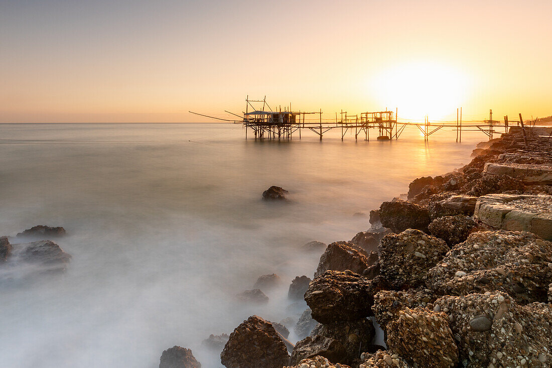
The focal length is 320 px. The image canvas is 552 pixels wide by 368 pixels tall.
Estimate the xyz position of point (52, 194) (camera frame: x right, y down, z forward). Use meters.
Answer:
(-10.63, 0.50, 15.28)

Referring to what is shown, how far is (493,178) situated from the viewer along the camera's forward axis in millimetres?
5367

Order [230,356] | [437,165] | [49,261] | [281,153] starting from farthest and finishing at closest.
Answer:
[281,153], [437,165], [49,261], [230,356]

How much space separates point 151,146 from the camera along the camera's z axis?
42.6m

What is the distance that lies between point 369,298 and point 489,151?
15440 millimetres

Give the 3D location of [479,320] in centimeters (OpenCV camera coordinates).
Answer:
(141, 94, 222)

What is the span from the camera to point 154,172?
861 inches

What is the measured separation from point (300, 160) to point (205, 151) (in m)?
13.8

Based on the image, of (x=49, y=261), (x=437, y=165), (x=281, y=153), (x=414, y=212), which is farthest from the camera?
(x=281, y=153)

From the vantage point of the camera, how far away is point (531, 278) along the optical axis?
2.72 meters

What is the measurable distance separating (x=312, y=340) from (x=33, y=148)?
46544 millimetres

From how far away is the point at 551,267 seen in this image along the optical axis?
2.77 m

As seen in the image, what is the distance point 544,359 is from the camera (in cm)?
200

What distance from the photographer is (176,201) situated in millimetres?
14172

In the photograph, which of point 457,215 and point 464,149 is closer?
point 457,215

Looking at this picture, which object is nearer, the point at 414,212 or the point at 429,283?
the point at 429,283

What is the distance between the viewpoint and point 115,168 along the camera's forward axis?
23.6m

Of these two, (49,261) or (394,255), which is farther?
(49,261)

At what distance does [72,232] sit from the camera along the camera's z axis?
10.1 meters

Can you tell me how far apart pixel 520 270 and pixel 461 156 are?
3135cm

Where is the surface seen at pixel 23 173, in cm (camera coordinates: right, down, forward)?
(-1641, -65, 2088)

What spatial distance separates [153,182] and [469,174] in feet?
52.3

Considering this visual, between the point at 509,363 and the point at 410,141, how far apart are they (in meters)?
56.0
